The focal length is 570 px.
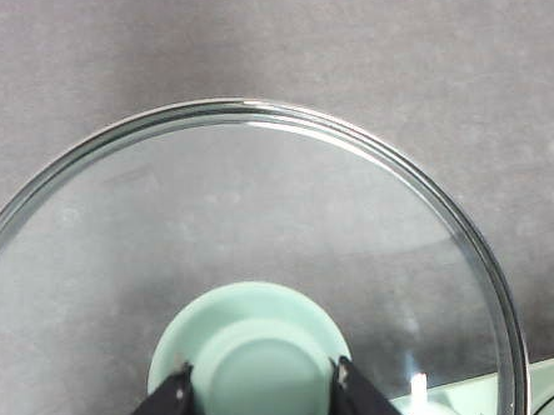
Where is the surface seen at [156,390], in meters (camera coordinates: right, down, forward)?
(-0.022, 0.034, 0.103)

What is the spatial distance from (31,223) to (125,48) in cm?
32.7

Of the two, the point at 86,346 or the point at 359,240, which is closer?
the point at 86,346

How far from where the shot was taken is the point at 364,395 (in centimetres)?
9.9

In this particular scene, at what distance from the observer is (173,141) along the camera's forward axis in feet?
0.530

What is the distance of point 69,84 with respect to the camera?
1.409 feet

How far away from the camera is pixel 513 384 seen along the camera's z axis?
0.150 metres

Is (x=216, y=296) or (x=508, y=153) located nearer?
(x=216, y=296)

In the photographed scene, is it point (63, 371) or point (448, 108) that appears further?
point (448, 108)

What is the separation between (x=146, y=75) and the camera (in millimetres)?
442

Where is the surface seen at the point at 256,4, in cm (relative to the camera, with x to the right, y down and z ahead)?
(-1.7, -16.6, 47.7)

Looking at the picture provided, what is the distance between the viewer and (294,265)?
1.289 feet

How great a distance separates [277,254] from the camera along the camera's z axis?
1.276 ft

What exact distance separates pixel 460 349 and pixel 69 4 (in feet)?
1.280

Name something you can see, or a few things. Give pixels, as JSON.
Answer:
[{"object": "glass lid", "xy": [229, 319]}]

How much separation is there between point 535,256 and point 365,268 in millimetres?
140

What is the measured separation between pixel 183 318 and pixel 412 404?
24.8 centimetres

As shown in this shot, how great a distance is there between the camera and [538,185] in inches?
18.08
